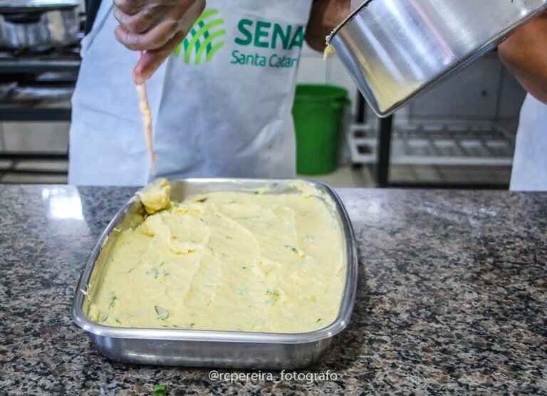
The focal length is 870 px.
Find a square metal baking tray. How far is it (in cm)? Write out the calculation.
Position in the image: (209, 339)
Edges: (72, 307), (354, 296)
Apparent size = √((354 - 72)² + (307 - 296)²) = 282 px
True size ≈ 27.0 cm
Depth = focal length × true size / apparent size = 870 × 27.0 / 282 = 83.3 cm
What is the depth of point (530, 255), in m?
1.023
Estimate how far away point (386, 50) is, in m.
0.806
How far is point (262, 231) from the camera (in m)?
1.038
